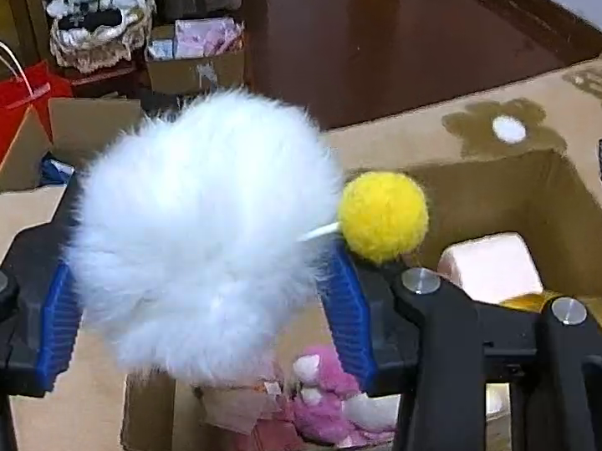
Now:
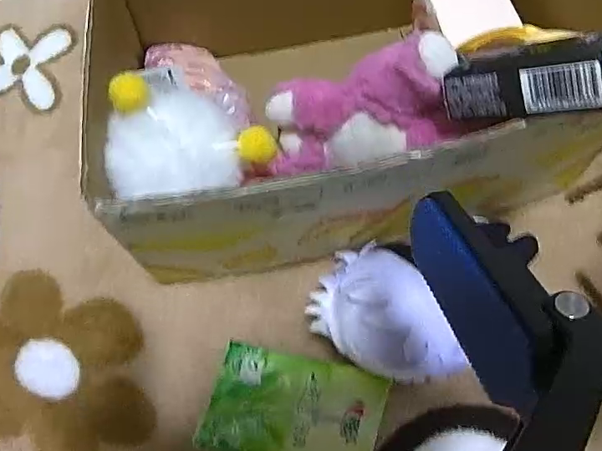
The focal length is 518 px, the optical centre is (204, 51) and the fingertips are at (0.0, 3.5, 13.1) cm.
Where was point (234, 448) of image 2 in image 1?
out of view
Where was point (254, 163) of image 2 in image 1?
[275, 412]
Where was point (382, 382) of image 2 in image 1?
out of view
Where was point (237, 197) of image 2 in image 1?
out of view
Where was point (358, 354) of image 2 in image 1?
out of view
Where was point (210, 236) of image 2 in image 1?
out of view
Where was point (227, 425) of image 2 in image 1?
out of view
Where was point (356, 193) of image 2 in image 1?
out of view
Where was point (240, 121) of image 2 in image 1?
[266, 371]
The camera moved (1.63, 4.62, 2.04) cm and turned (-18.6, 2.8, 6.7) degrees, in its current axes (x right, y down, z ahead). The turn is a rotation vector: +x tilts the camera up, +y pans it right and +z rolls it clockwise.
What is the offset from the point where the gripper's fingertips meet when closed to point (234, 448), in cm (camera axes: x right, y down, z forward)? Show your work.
In image 1: out of view, so can't triangulate
Depth ~ 16.4 cm
Right of the camera ~ 1.2 cm
Down from the camera ~ 16.1 cm
From the fingertips = (right, down, depth) - fingertips = (1.2, 16.1, 16.4) - (0.0, 3.5, 13.1) = (1.2, 12.6, 3.3) cm
Would closing now pinch that exact spot? no
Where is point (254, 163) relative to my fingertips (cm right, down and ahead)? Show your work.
In image 1: (275, 412)
Lens distortion: too large to triangulate
Depth ~ 21.1 cm
Right of the camera = (x - centre x) * depth / focal length = (254 - 204) * 21.1 / 518 = 2.0 cm
Down from the camera = (y - centre y) * depth / focal length = (163 - 51) * 21.1 / 518 = 4.6 cm
From the fingertips = (right, down, depth) - fingertips = (2.0, 4.6, 21.1) - (0.0, 3.5, 13.1) = (2.0, 1.1, 8.0) cm
Would closing now pinch that exact spot? no
